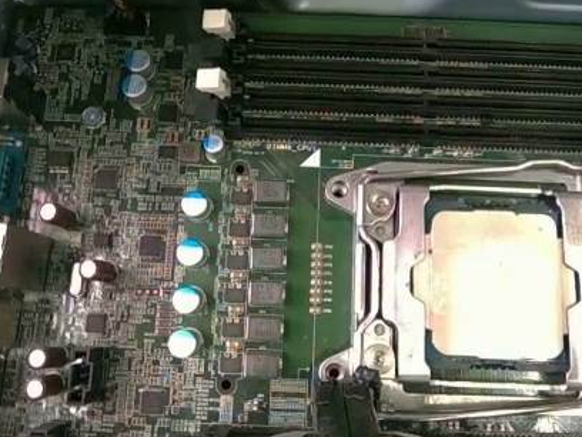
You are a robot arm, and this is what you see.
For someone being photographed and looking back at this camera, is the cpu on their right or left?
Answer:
Left.
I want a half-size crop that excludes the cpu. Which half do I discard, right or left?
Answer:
Right.
